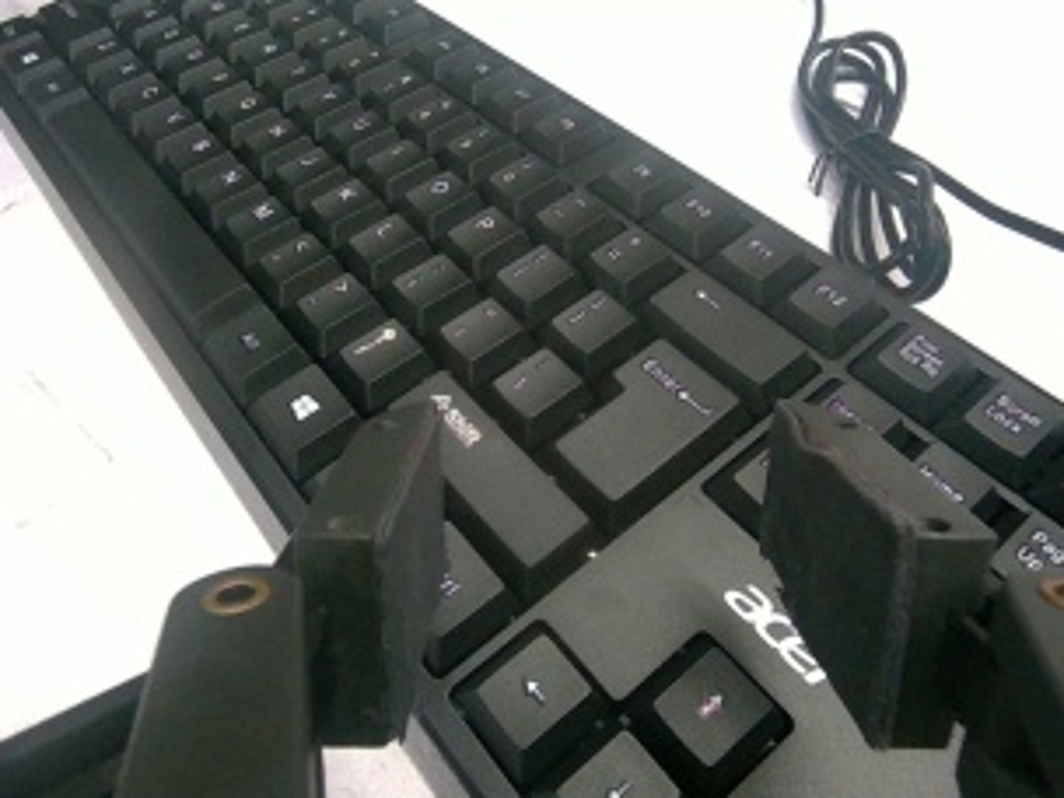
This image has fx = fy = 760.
gripper aperture needed for the key at (666,428)?
Answer: 20 millimeters
In terms of depth, which comes first from the camera: the keyboard at (383,232) or the key at (666,428)?
Answer: The key
Estimate the true distance between the key at (666,428) and the keyboard at (383,232).
Answer: 84 millimeters
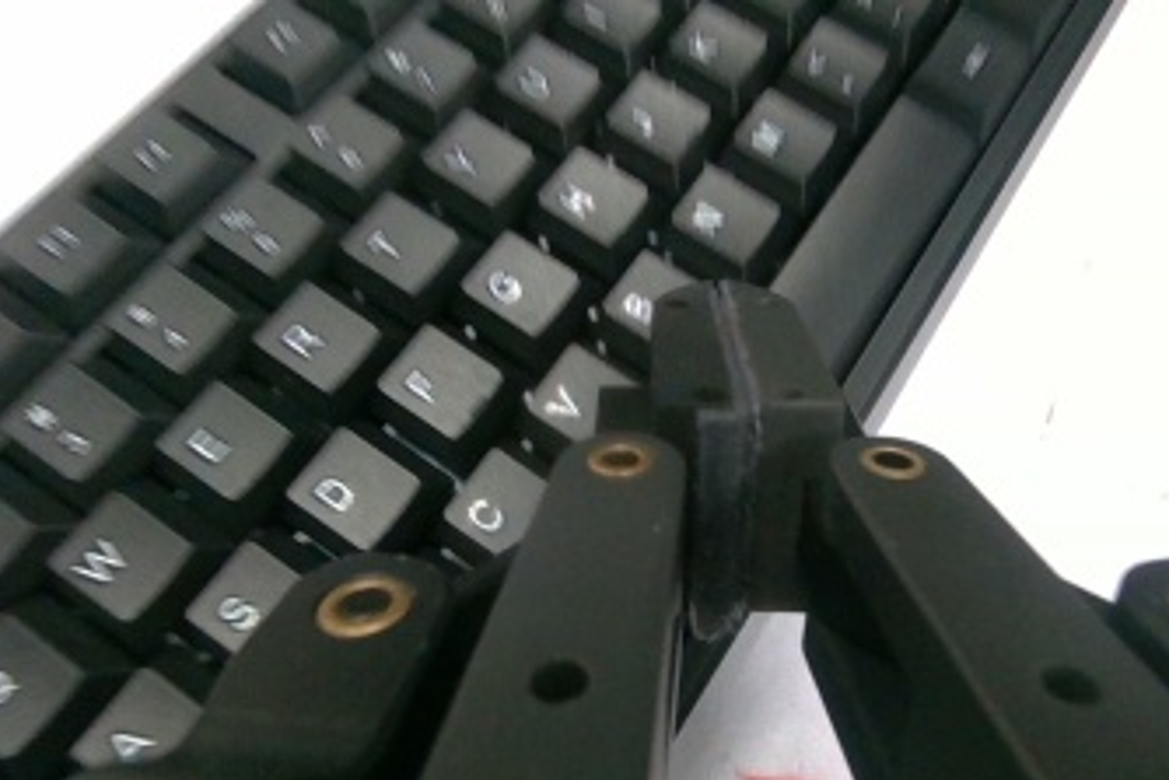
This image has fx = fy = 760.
Estimate the true distance between the keyboard at (278,344) and the key at (435,403).
Answer: 25 millimeters
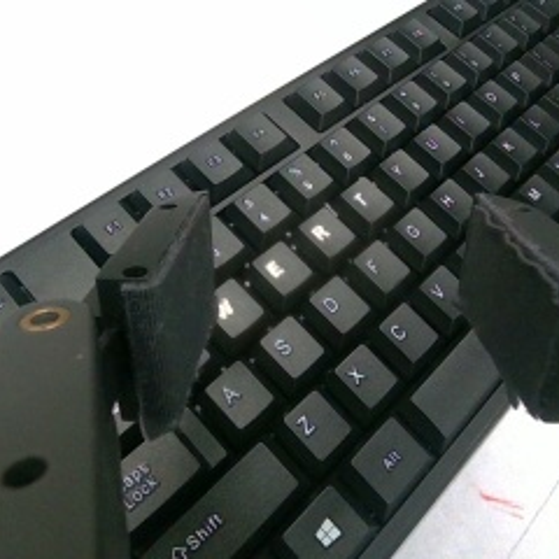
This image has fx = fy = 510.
Estimate the true distance between the key at (392,460) and the keyboard at (557,105).
Answer: 152 millimeters
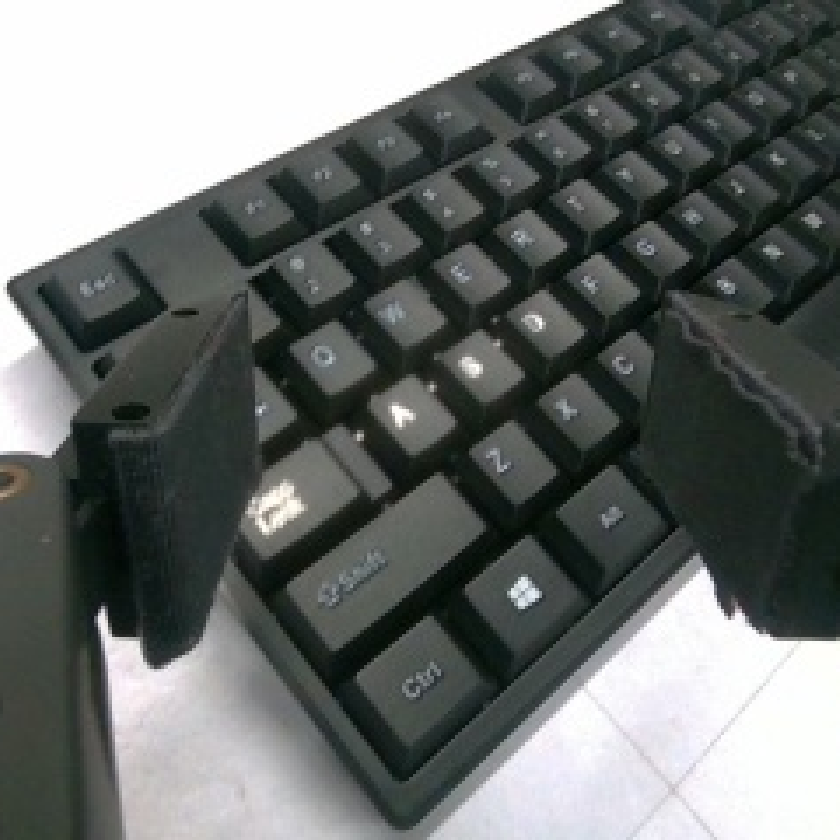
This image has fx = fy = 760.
Estimate the true distance between the black Acer keyboard at (796,159) and the Ctrl key at (414,694).
Answer: 171 millimeters
